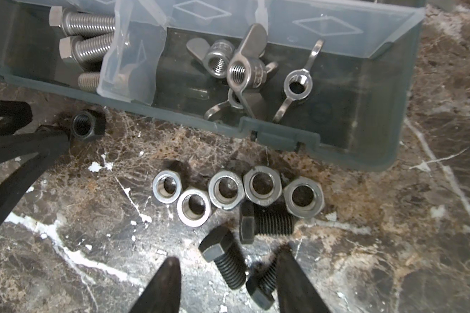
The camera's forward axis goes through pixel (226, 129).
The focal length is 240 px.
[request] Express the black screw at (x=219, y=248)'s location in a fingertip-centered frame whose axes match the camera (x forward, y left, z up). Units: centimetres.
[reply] (5.1, 0.6, -1.6)
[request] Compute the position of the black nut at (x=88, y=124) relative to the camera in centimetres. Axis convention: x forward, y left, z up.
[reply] (18.9, 11.1, 0.5)
